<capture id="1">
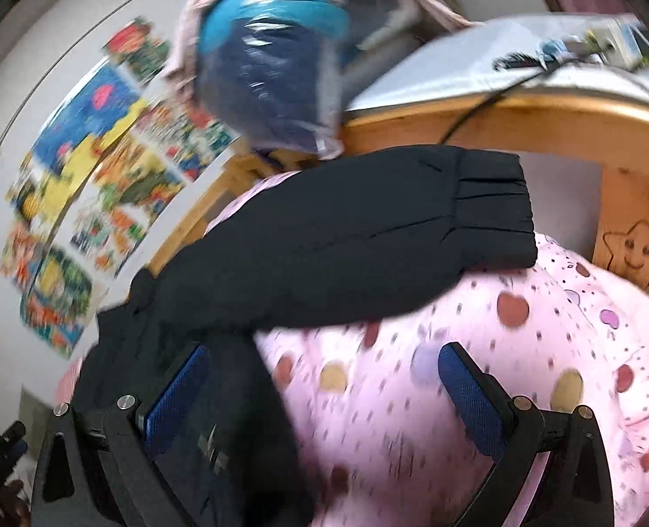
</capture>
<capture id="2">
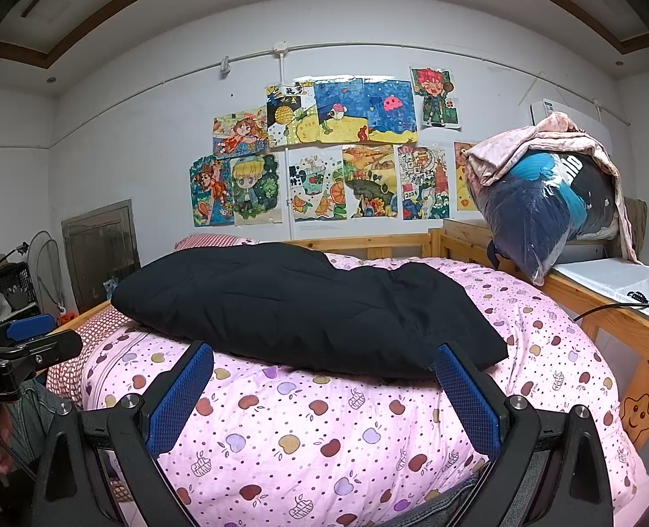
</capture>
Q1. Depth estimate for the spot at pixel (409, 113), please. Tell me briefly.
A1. Roughly 117.1 centimetres.

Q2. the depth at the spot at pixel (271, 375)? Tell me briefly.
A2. Roughly 28.4 centimetres from the viewpoint.

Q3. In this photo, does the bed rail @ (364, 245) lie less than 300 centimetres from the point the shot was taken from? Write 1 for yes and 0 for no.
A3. 1

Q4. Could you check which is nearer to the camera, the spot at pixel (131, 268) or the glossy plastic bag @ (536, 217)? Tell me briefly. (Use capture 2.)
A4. The nearer one is the glossy plastic bag @ (536, 217).

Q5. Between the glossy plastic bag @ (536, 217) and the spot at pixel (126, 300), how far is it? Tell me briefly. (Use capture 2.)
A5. That's roughly 78.8 centimetres.

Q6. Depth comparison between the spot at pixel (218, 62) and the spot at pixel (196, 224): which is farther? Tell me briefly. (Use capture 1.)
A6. The farther one is the spot at pixel (196, 224).

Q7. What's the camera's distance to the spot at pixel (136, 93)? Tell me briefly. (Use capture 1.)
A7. It's about 72.9 centimetres away.

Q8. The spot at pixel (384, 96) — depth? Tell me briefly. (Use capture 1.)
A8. Roughly 30.7 centimetres from the viewpoint.

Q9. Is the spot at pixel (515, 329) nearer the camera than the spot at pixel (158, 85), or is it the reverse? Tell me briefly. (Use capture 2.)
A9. That's the spot at pixel (515, 329).

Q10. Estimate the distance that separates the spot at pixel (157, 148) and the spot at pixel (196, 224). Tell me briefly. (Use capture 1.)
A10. 35.2 centimetres

